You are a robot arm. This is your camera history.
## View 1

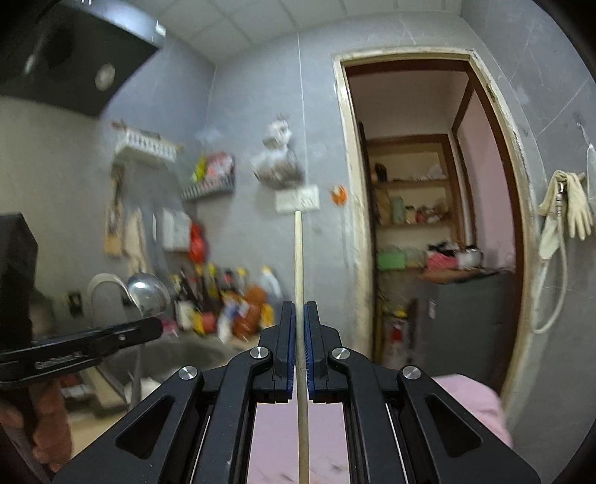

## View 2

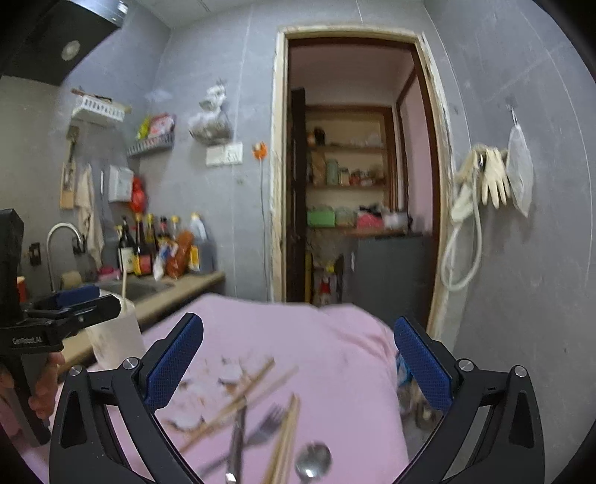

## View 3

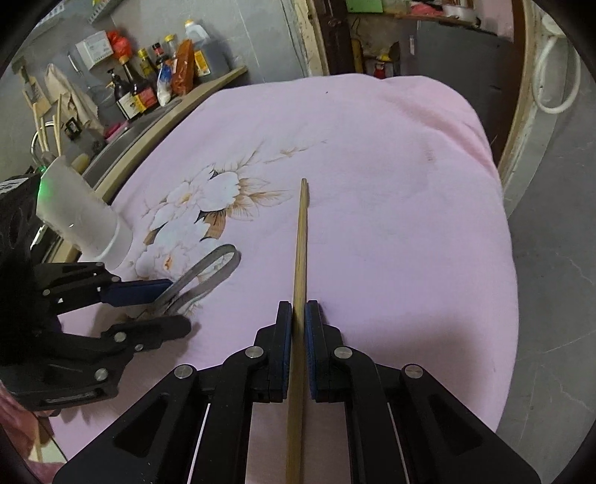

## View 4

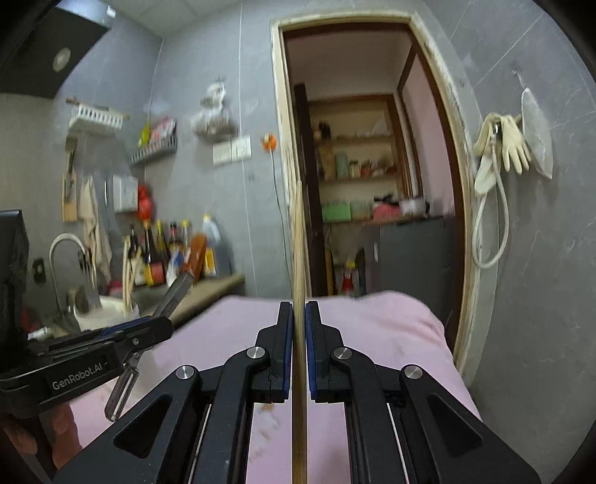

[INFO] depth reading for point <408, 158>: 1.74m.
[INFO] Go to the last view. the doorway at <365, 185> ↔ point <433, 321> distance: 1.86m.
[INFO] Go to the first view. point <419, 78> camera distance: 1.21m.
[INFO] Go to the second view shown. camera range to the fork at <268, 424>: 0.22m.
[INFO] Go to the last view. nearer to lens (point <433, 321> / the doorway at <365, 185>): Point <433, 321>.
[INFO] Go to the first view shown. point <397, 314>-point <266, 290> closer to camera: Point <266, 290>.
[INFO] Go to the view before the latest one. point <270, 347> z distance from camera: 0.08m.
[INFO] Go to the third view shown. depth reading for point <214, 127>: 0.29m.
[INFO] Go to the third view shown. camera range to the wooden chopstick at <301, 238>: 0.15m.
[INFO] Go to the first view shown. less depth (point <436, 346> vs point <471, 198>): Point <436, 346>.
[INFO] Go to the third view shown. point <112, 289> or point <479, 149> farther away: Point <479, 149>.
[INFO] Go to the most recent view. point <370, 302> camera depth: 0.45m.
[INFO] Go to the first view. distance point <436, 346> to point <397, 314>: 0.86m.
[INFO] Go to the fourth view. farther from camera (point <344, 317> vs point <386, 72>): Point <386, 72>.
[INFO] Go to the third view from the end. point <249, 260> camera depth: 0.93m.
